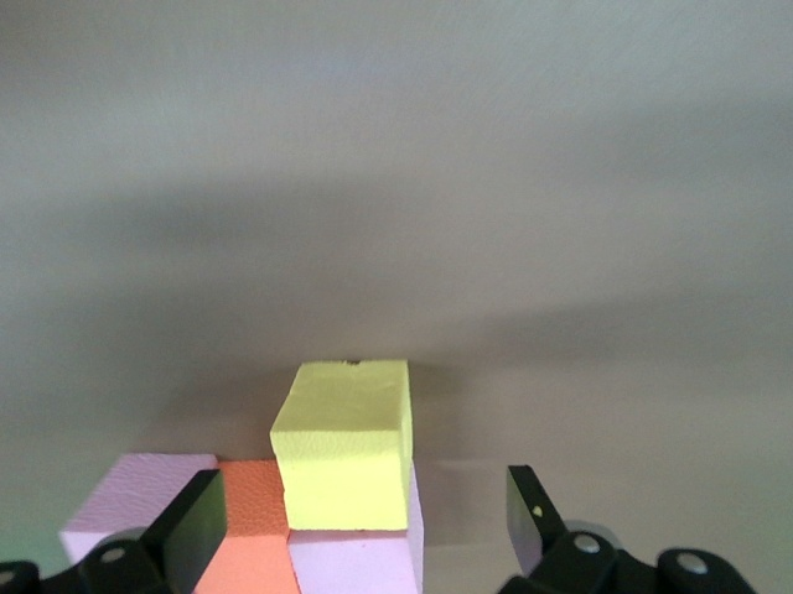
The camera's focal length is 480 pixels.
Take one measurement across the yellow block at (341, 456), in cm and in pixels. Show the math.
Actual size ≈ 8.1 cm
Edges: (341, 363), (341, 529)
Size in the image = 529 − 363 = 166 px
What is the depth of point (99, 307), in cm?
26.3
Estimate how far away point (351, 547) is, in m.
0.24
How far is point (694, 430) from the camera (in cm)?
27.0
